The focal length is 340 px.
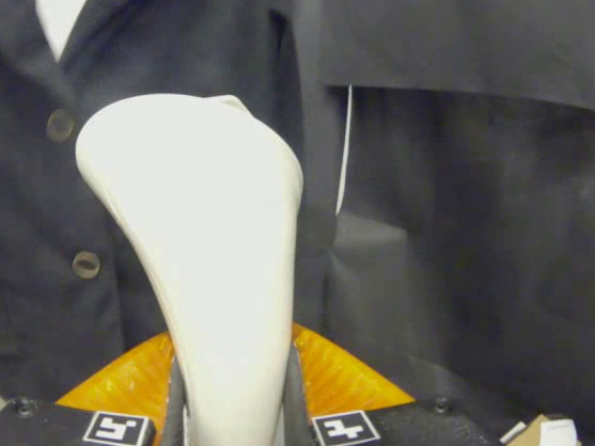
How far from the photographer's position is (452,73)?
20.88 inches

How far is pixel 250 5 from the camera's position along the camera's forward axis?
0.249m

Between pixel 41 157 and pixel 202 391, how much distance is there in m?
0.214

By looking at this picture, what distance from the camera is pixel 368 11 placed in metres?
0.618

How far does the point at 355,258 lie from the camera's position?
3.163ft

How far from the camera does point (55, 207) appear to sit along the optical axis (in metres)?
0.207

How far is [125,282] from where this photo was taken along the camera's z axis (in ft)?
0.861

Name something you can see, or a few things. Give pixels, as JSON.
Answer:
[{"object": "garment steamer", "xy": [199, 249]}]

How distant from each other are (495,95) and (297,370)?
586mm

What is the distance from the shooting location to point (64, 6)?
0.165 meters

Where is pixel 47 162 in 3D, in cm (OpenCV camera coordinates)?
(-17.8, -4.6, 19.5)

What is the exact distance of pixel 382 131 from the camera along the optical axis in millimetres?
795

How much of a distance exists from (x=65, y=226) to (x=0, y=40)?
17.4 centimetres

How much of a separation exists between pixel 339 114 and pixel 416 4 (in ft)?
1.380

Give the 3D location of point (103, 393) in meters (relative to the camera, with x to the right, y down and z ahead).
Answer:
(-0.055, 0.062, 0.079)

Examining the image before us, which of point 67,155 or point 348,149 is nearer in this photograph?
point 67,155

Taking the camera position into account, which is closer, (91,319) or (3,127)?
(3,127)

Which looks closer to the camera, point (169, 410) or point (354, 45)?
point (169, 410)
